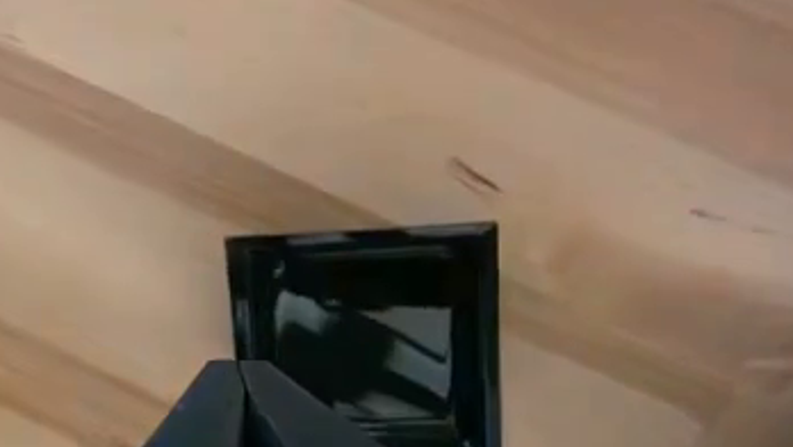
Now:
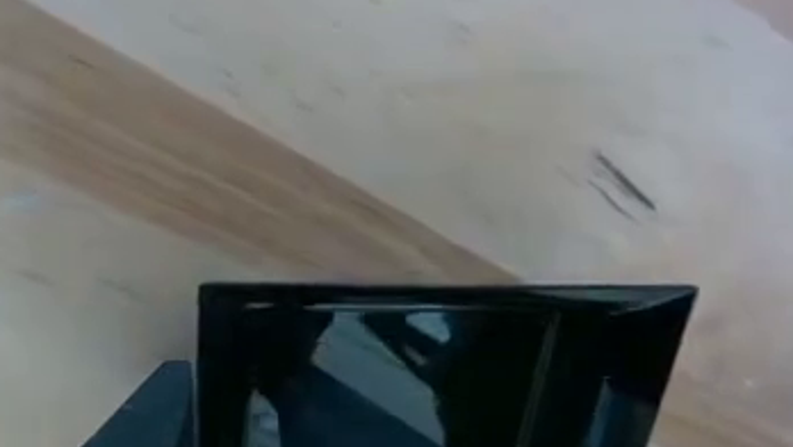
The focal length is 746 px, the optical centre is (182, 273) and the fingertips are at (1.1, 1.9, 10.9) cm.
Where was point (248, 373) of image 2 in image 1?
[266, 294]
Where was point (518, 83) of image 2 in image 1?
[394, 123]
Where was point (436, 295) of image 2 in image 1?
[362, 240]
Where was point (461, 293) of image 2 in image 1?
[372, 235]
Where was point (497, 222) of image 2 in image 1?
[393, 198]
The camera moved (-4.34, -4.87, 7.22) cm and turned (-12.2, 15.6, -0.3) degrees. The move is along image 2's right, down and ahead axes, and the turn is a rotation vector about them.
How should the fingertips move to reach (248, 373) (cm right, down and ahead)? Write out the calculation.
Same point in image 1: (266, 294)
Lens distortion: small
With the camera's turn undone = (266, 294) rotated by (12.2, -15.6, 0.3) degrees = (61, 132)
Shift in y = 132 − 373 = -241 px
Pixels from centre = 132 − 273 = -141 px
Depth = (focal length × move down − pixels from centre × move ahead) / shift = (746 × (-4.87) − (-141) × 7.22) / (-241) = (-3633.02 − (-1018.02)) / (-241) = -2615 / (-241) = 10.9 cm
Right of the camera = (x − centre x) × depth / focal length = (248 − 182) × 10.9 / 746 = 1.0 cm
Down from the camera = (y − centre y) × depth / focal length = (373 − 273) × 10.9 / 746 = 1.5 cm
From the fingertips = (right, down, depth) − fingertips = (1.0, 1.5, 10.9) − (1.1, 1.9, 10.9) = (-0.1, -0.4, 0.0) cm
Would the fingertips close on that exact spot? yes
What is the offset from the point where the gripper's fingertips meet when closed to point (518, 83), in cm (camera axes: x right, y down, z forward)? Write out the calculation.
Same point in image 1: (394, 123)
Lens distortion: small
With the camera's turn undone = (394, 123) rotated by (12.2, -15.6, 0.3) degrees = (193, -43)
Shift in x = 193 − 518 = -325 px
Pixels from centre = 193 − 182 = 11 px
Depth = (focal length × move right − pixels from centre × move ahead) / shift = (746 × (-4.34) − 11 × 7.22) / (-325) = (-3237.64 − 79.42) / (-325) = -3317.06 / (-325) = 10.2 cm
Right of the camera = (x − centre x) × depth / focal length = (518 − 182) × 10.2 / 746 = 4.6 cm
Down from the camera = (y − centre y) × depth / focal length = (83 − 273) × 10.2 / 746 = -2.6 cm
From the fingertips = (right, down, depth) − fingertips = (4.6, -2.6, 10.2) − (1.1, 1.9, 10.9) = (3.5, -4.5, -0.7) cm
Would the fingertips close on that exact spot? no
